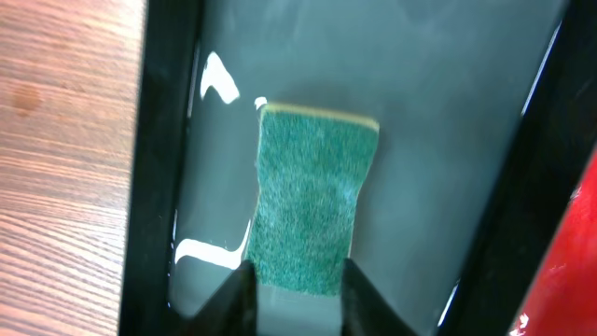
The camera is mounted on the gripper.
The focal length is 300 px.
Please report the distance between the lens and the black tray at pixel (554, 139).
134mm

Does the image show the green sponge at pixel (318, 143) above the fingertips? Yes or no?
yes

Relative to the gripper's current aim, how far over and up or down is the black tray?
right by 115mm, then up by 25mm

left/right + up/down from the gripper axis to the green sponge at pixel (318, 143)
right by 10mm, then up by 22mm

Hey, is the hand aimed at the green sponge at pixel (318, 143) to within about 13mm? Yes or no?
no

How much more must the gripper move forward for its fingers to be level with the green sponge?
57mm

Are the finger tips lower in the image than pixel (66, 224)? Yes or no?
yes

